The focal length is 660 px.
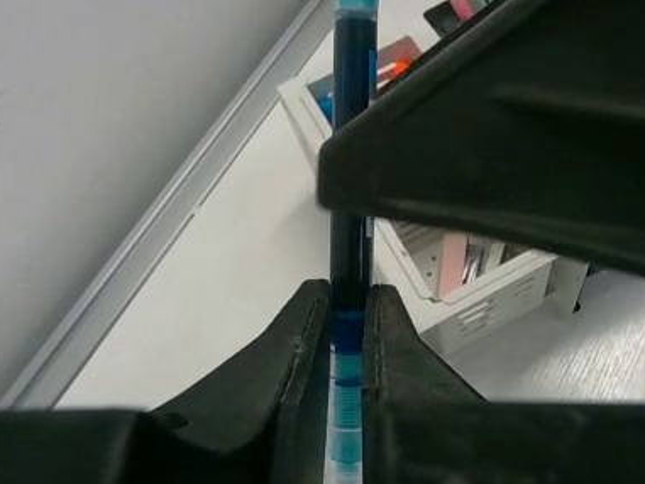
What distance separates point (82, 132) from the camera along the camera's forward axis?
511 millimetres

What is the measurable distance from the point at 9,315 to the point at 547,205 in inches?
19.87

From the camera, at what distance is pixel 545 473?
32 mm

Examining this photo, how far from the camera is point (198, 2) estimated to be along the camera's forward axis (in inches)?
21.82

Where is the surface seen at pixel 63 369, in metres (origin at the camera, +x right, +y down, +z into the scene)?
(-0.199, 0.098, 0.528)

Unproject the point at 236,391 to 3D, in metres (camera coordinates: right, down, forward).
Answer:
(-0.011, 0.019, 0.087)

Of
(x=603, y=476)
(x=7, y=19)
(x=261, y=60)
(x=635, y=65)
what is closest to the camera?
(x=603, y=476)

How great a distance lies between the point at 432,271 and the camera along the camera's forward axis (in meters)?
0.443

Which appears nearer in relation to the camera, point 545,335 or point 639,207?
point 639,207

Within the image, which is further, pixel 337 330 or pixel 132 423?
pixel 337 330

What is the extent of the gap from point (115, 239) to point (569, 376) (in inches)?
15.07

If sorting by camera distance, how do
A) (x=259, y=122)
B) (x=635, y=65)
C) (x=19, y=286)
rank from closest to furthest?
(x=635, y=65) < (x=19, y=286) < (x=259, y=122)

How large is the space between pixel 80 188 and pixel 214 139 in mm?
127

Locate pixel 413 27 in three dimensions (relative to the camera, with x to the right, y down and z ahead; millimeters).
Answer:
(59, -138, 419)

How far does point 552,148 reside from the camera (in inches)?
3.93

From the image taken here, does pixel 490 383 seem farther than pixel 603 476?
Yes

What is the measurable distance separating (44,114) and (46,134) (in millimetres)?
15

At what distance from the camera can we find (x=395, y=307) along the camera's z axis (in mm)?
125

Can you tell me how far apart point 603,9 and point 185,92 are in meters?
0.523

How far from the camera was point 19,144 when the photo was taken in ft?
1.554

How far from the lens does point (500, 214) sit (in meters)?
0.106

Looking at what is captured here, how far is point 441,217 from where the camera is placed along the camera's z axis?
0.357 ft

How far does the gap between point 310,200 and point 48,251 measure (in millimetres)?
207
